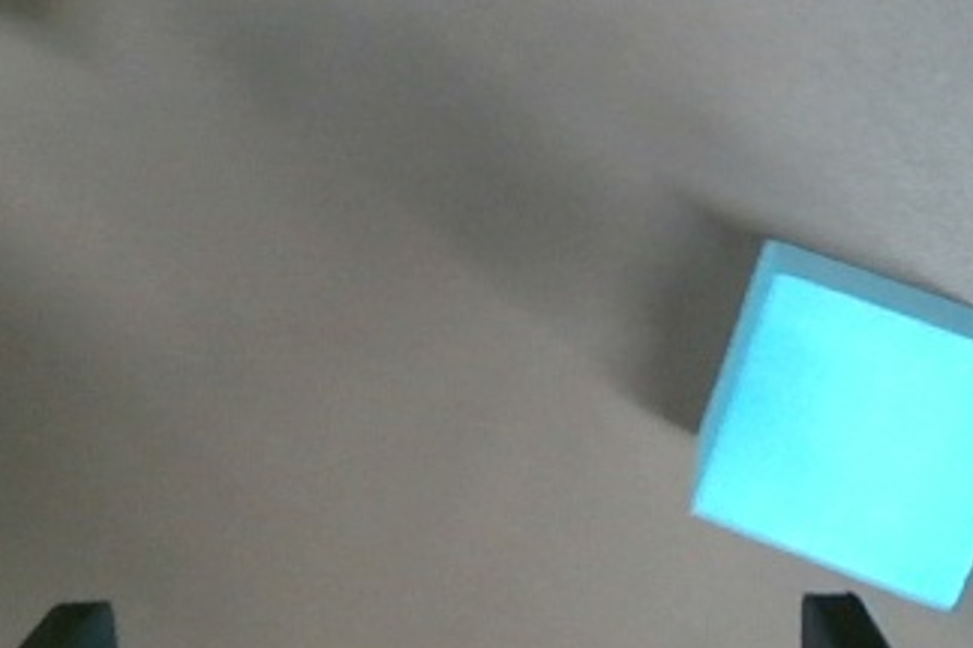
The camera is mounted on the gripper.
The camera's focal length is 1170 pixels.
- the light blue block at pixel x=869, y=415 L/R: Right
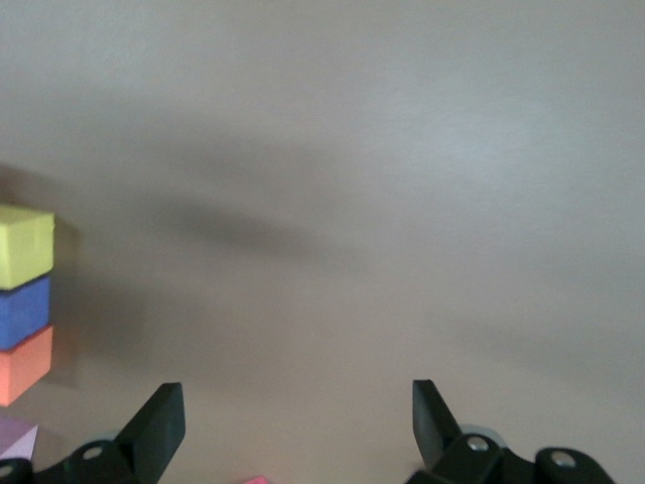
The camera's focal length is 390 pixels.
- the yellow block at pixel x=25, y=227 L/R: Left
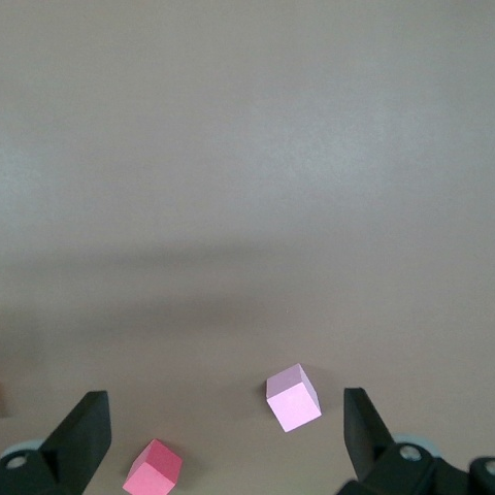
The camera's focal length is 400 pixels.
- the pink block at pixel x=291, y=396 L/R: Right
